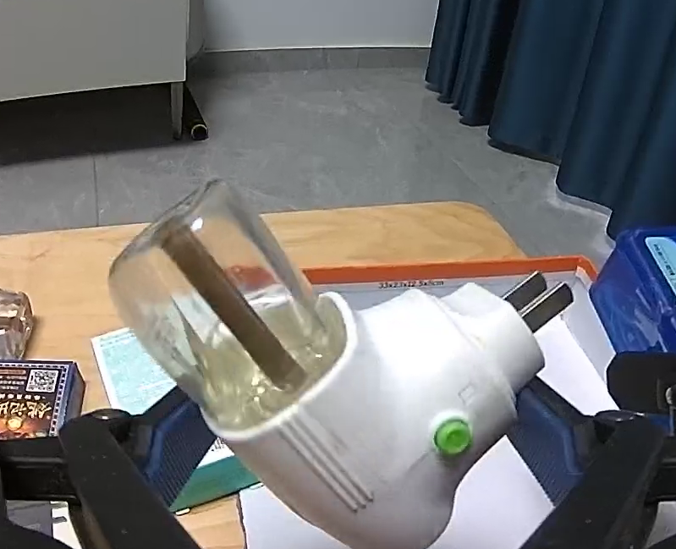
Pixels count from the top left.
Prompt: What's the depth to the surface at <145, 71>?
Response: ~1128 millimetres

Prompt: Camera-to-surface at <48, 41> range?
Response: ~1012 millimetres

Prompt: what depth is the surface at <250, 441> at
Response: ~110 millimetres

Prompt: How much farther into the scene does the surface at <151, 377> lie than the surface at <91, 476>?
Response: ~216 millimetres

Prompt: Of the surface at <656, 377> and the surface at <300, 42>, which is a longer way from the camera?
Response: the surface at <300, 42>

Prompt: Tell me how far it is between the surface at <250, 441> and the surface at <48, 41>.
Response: ~1131 millimetres

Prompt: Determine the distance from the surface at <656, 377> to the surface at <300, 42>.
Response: ~1680 millimetres

